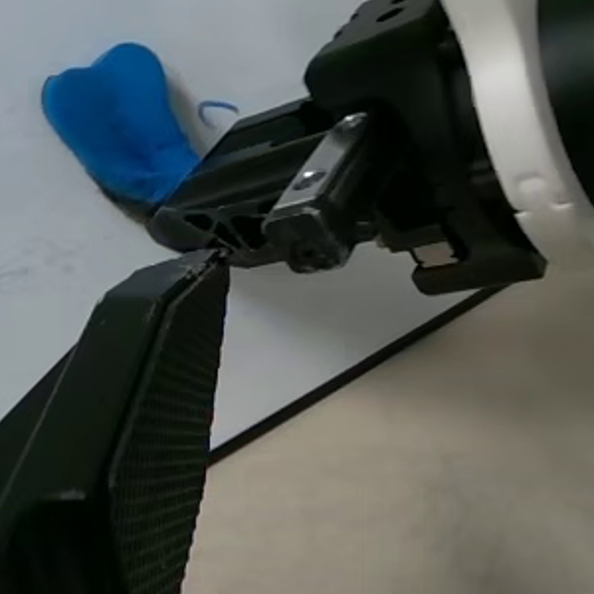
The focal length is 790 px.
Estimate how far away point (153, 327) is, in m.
0.075
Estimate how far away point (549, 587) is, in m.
0.210
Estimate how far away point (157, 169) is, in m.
0.232
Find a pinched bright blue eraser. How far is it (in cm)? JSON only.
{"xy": [109, 111], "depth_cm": 22.8}
